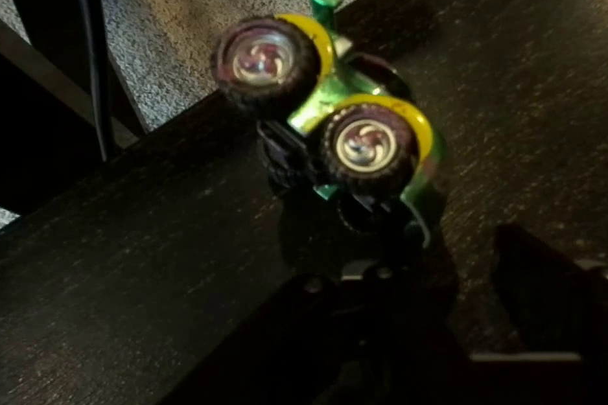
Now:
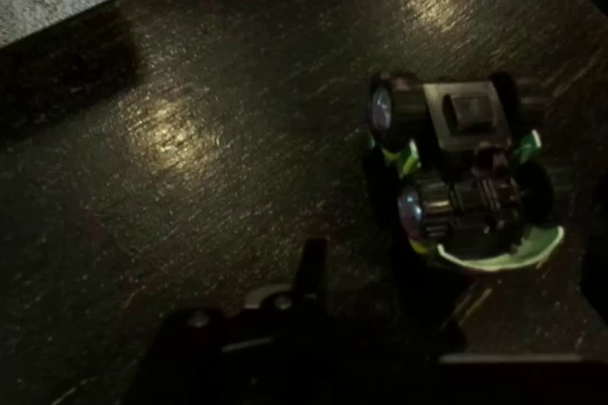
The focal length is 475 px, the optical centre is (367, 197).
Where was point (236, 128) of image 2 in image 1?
[524, 69]
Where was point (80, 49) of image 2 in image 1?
[383, 14]
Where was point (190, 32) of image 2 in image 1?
out of view
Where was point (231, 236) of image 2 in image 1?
[528, 169]
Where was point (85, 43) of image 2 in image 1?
[387, 8]
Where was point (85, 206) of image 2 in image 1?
hidden
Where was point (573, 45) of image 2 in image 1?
out of view
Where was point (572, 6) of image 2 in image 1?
out of view
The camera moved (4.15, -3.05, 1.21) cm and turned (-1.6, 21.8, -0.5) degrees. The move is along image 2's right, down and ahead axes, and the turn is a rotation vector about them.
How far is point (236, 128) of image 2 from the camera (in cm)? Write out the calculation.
In image 1: (524, 69)
Lens distortion: small
With the camera's turn undone = (524, 69) rotated by (1.6, -21.8, 0.5) degrees = (339, 62)
Disparity in x = 339 - 236 = 103 px
Pixels from centre = 339 - 367 = -28 px
Depth = (focal length * move right - pixels from centre * move ahead) / disparity = (475 * 4.15 - (-28) * 1.21) / 103 = (1971.25 - (-33.88)) / 103 = 2005.13 / 103 = 19.5 cm
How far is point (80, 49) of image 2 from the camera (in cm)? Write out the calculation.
In image 1: (383, 14)
Lens distortion: small
With the camera's turn undone = (383, 14) rotated by (1.6, -21.8, 0.5) degrees = (196, -14)
Disparity in x = 196 - 80 = 116 px
Pixels from centre = 196 - 367 = -171 px
Depth = (focal length * move right - pixels from centre * move ahead) / disparity = (475 * 4.15 - (-171) * 1.21) / 116 = (1971.25 - (-206.91)) / 116 = 2178.16 / 116 = 18.8 cm
